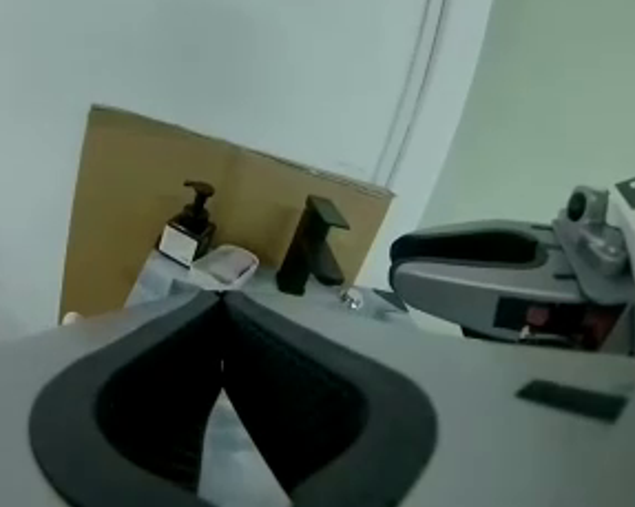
**Question:** Compute the depth of the spot at pixel column 286, row 171 in camera coordinates. Answer in cm.
**Answer:** I'd estimate 60.8 centimeters.

**Question:** Camera-to-spot at pixel column 419, row 76 range (cm)?
**Answer:** Estimated at 59.7 centimeters.

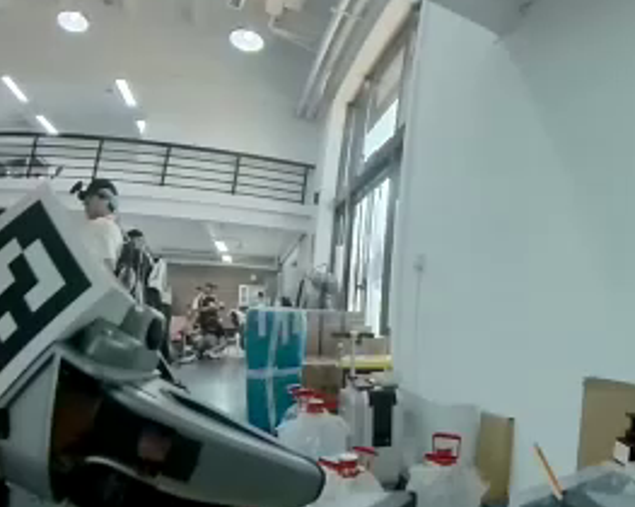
**Question:** Compute the depth of the spot at pixel column 558, row 445 in camera coordinates. Answer in cm.
**Answer:** I'd estimate 92.4 centimeters.

**Question:** Camera-to-spot at pixel column 334, row 450 range (cm)?
**Answer:** Estimated at 137.1 centimeters.

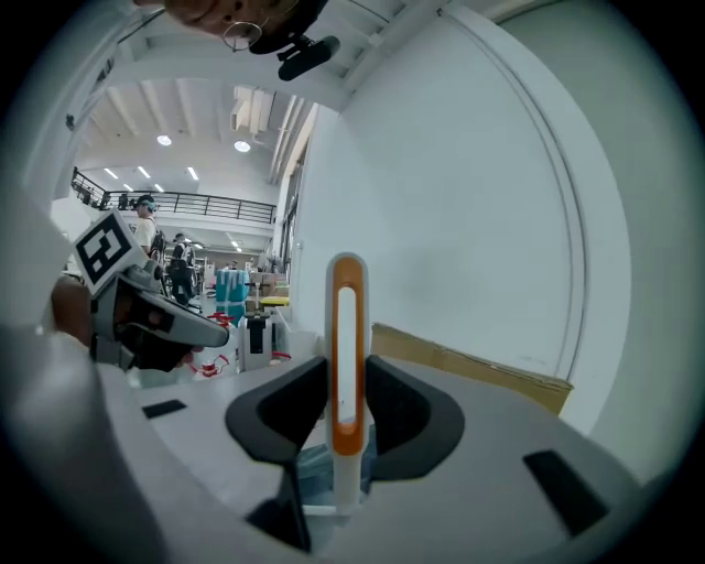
**Question:** Compute the depth of the spot at pixel column 203, row 218 in camera coordinates. Answer in cm.
**Answer:** I'd estimate 412.2 centimeters.

**Question:** Camera-to-spot at pixel column 345, row 241 range (cm)?
**Answer:** Estimated at 92.0 centimeters.

